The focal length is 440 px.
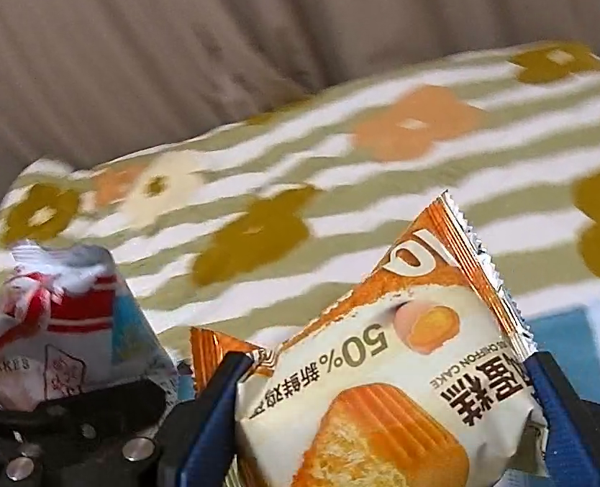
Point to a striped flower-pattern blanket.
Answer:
(457, 187)

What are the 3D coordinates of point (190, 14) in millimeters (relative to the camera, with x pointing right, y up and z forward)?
(-348, 661, 1146)

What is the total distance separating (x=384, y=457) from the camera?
8.4 centimetres

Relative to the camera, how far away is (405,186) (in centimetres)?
78.9

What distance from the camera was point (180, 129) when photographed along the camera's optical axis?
1504mm

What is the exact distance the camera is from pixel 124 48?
1.27 meters

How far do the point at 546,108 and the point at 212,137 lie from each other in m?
0.90

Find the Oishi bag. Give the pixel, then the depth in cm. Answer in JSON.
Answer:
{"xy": [61, 331], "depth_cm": 12.5}

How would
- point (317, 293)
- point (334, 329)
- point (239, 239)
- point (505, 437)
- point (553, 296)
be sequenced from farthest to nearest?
point (239, 239) → point (317, 293) → point (553, 296) → point (334, 329) → point (505, 437)

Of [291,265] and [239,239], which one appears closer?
[291,265]

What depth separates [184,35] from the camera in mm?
1200

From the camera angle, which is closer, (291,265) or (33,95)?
(291,265)

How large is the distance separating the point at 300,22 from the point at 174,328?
0.92 m

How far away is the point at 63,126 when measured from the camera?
146.4cm

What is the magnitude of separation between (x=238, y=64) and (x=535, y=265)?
1.05 metres

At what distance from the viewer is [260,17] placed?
1.15m

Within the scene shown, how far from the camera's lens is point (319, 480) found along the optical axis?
0.09 meters

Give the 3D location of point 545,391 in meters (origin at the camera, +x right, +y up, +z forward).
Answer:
(0.053, -0.033, 0.082)

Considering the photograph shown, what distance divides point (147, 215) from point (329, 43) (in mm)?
713
